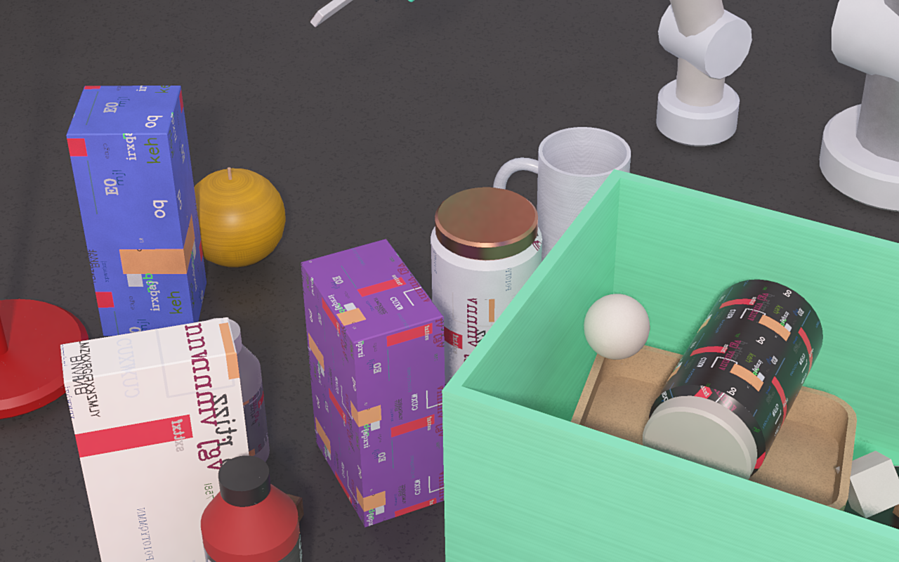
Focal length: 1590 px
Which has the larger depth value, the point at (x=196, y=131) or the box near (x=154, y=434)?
the point at (x=196, y=131)

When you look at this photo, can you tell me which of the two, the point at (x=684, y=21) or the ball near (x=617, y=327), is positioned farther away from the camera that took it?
the point at (x=684, y=21)

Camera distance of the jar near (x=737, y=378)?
95.1cm

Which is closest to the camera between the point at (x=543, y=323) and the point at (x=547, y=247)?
the point at (x=543, y=323)

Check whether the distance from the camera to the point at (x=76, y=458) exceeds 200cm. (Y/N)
N

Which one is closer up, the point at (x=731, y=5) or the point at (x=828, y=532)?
the point at (x=828, y=532)

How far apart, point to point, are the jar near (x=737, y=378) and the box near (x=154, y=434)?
35.1cm

